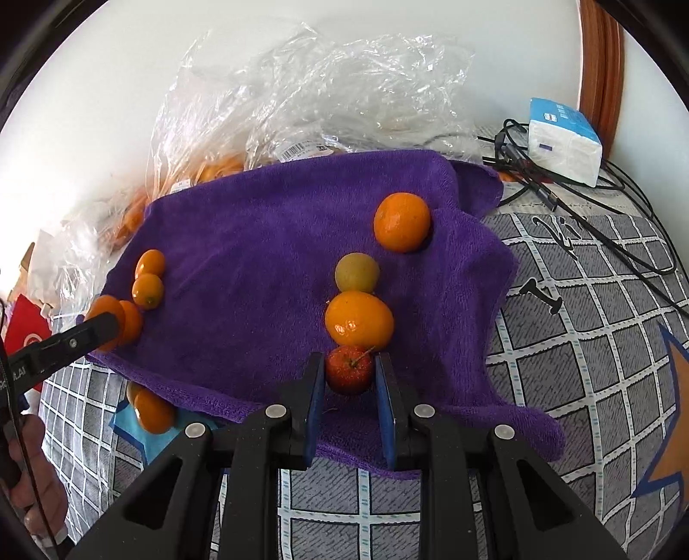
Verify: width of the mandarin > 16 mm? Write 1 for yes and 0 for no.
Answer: 1
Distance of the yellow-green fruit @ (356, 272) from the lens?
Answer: Approximately 147 mm
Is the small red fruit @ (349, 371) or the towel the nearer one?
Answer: The small red fruit
